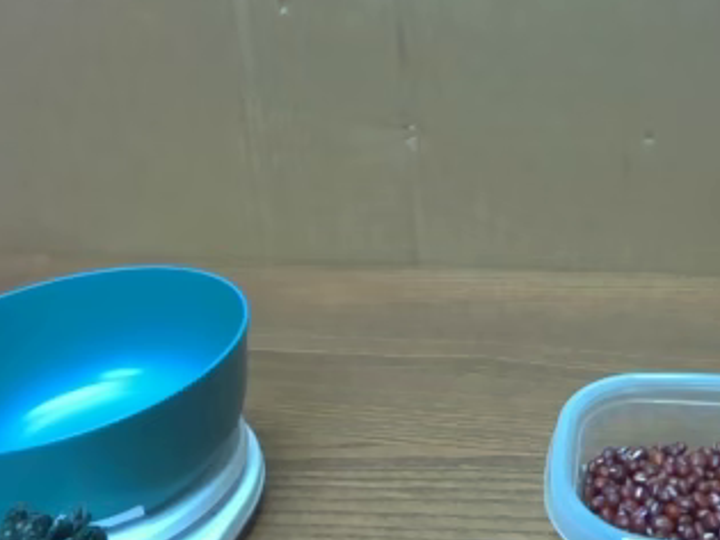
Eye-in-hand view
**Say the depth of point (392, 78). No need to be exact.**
About 24 in

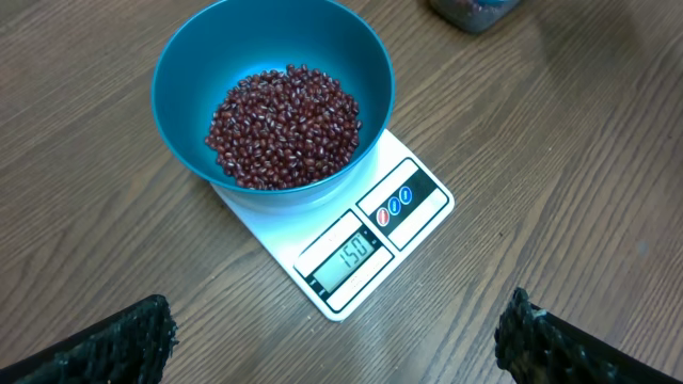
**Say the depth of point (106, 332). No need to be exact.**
About 3 in

